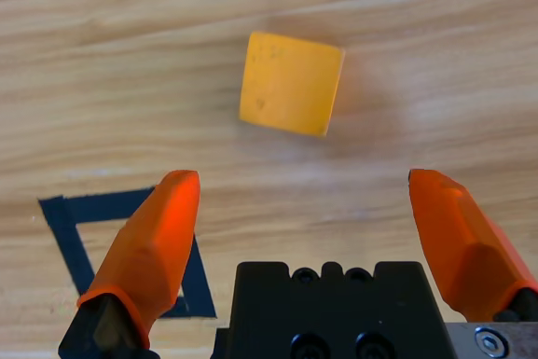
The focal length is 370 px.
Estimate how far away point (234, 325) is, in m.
0.07
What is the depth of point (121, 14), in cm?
19.1
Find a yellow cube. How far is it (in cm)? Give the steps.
Location: (291, 79)
Endpoints: (244, 75), (334, 93)
Span in pixels = sqrt((334 - 244)**2 + (93 - 75)**2) = 92 px
Physical span ~ 3.9 cm
Distance from the camera = focal length * physical span / span in pixels = 370 * 3.9 / 92 = 15.7 cm
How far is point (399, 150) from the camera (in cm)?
19.9
